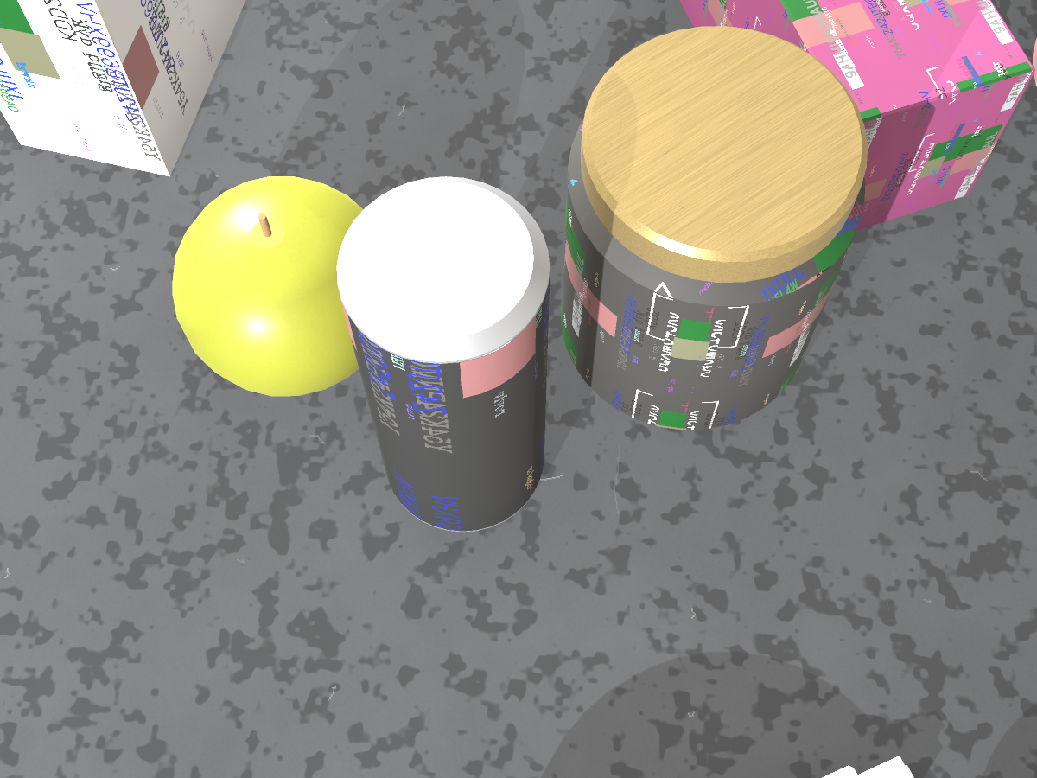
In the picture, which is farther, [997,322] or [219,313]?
[997,322]

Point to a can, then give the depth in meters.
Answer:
[451,346], 0.320 meters

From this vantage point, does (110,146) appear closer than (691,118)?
No

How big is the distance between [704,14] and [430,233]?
0.226 meters

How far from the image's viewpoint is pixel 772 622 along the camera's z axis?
427mm

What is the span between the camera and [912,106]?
0.421 meters

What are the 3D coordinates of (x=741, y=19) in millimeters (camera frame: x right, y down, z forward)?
(79, -131, 476)

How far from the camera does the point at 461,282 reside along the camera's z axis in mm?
326

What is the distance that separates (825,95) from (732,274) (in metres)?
0.060

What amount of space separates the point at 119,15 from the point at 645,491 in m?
0.230

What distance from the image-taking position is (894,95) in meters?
0.423

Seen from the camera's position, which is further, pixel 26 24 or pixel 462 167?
pixel 462 167

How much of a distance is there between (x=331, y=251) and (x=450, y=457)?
0.081 m

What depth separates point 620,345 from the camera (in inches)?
16.20

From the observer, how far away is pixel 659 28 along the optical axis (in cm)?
52.7

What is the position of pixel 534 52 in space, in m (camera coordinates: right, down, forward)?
(0.006, -0.131, 0.523)

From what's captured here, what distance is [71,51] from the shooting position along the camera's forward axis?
440 millimetres

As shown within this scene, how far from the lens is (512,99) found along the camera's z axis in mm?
513
